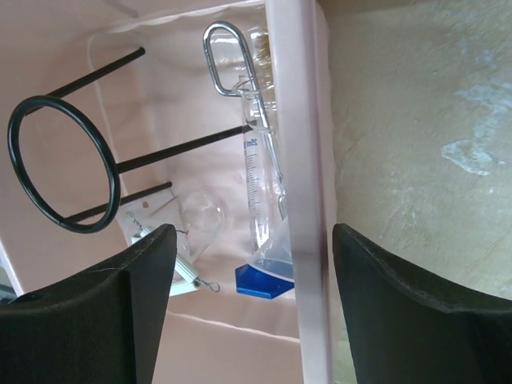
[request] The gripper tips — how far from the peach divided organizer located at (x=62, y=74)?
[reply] Distance is 19.8 centimetres.
